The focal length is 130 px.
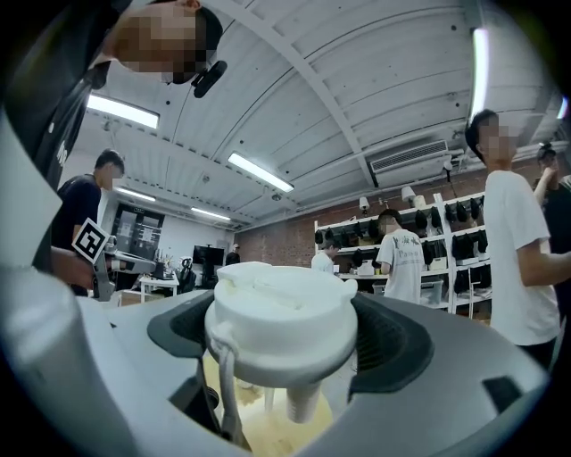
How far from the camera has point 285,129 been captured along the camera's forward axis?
1.61 metres

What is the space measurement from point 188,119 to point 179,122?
16.9 cm

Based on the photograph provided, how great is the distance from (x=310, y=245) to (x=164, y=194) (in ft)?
13.44

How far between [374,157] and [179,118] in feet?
9.45

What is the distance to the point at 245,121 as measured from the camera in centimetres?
147.5

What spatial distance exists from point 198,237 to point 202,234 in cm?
19.1

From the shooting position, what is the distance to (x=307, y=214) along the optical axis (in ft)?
11.25

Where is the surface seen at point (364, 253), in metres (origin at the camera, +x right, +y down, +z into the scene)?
(1.225, 0.431, 1.868)

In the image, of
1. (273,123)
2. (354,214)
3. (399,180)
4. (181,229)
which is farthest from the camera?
(181,229)

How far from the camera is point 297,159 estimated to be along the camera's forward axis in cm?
215.0

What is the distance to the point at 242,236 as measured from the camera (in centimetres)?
530.6

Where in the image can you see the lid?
[281,321]

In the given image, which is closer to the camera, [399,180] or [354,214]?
[399,180]

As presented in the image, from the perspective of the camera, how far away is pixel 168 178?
2.49m

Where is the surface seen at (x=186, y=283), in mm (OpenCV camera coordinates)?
(-1794, 1066, 2075)

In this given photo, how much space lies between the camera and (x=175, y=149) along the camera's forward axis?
1.69m

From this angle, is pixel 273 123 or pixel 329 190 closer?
pixel 273 123

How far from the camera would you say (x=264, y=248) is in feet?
13.89
